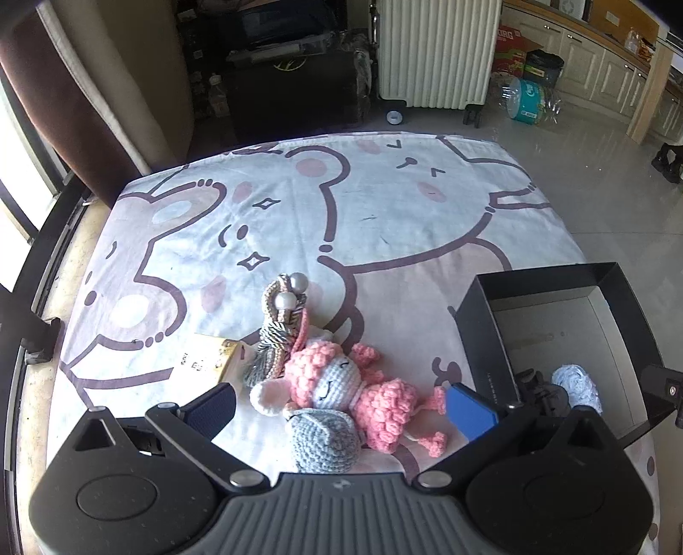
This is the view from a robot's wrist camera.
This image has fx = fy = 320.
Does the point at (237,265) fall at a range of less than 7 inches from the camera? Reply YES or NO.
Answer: NO
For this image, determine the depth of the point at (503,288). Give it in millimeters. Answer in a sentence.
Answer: Along the camera's viewing axis, the point at (503,288) is 260 millimeters out.
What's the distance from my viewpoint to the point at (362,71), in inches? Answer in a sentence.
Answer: In this image, the depth of the point at (362,71) is roughly 26.2 inches.
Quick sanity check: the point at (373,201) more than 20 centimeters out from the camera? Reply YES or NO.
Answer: YES
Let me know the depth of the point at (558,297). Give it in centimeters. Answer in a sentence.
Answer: Along the camera's viewing axis, the point at (558,297) is 29.4 centimeters out.
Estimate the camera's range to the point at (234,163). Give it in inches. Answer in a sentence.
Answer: The point at (234,163) is at a depth of 17.3 inches.
